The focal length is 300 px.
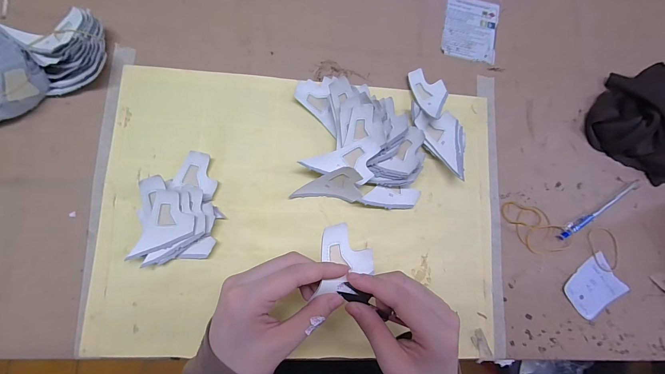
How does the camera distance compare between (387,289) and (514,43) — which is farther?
(514,43)

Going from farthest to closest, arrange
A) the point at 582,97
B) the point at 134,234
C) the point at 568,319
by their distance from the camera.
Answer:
the point at 582,97, the point at 568,319, the point at 134,234

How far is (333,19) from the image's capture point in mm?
374

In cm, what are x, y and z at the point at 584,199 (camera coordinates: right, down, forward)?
(32.1, 1.6, 38.0)

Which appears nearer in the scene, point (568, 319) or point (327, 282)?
point (327, 282)

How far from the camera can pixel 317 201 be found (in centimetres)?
34.7

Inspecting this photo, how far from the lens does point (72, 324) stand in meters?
0.304

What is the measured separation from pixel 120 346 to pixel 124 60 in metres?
0.310

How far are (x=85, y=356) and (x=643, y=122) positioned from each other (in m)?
0.696

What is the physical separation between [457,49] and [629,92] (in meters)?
0.233

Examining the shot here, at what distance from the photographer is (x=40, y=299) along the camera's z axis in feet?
0.997

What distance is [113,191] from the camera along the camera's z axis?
0.326m

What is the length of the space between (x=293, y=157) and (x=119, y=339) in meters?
0.261

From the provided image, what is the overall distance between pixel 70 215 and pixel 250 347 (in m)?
0.259

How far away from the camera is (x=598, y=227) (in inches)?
14.74

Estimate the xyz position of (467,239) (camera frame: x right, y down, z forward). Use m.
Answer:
(0.162, 0.063, 0.360)

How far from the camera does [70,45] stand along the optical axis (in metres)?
0.305

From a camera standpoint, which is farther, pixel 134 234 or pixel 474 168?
pixel 474 168

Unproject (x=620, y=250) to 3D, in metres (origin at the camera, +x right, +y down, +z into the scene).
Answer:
(0.362, 0.079, 0.375)

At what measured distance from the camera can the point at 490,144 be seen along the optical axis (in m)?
0.378

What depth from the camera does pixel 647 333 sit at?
14.45 inches

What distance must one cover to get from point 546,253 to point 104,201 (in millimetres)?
516

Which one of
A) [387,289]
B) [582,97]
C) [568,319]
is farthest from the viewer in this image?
[582,97]
